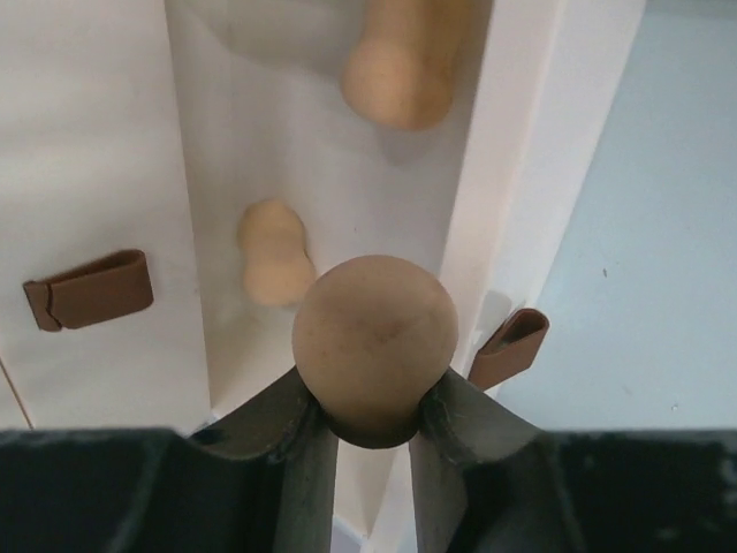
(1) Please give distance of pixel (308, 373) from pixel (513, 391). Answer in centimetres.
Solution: Around 16.3 centimetres, point to point.
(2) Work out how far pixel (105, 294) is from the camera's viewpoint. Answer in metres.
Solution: 0.172 metres, roughly.
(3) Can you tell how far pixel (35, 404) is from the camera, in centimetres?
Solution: 18.2 centimetres.
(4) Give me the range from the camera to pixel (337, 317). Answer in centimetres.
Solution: The camera is 10.0 centimetres from pixel (337, 317).
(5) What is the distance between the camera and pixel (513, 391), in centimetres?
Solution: Estimated at 23.5 centimetres.
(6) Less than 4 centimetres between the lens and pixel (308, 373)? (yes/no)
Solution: No
